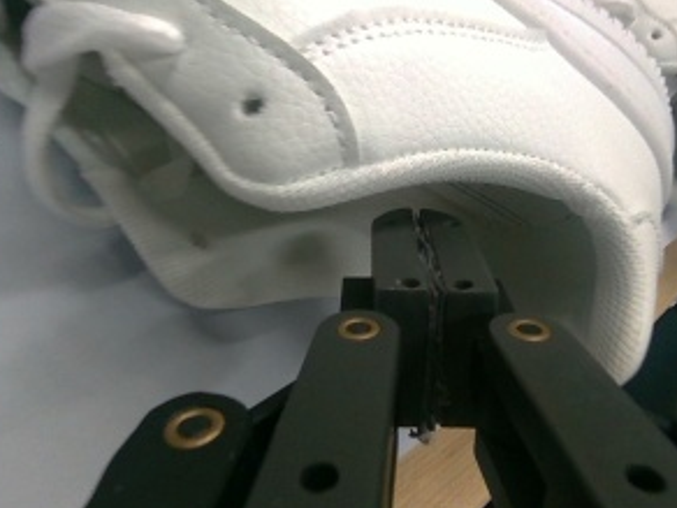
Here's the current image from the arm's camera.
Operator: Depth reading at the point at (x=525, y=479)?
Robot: About 7.2 cm.
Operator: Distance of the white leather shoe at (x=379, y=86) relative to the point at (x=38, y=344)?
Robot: About 13.0 cm.
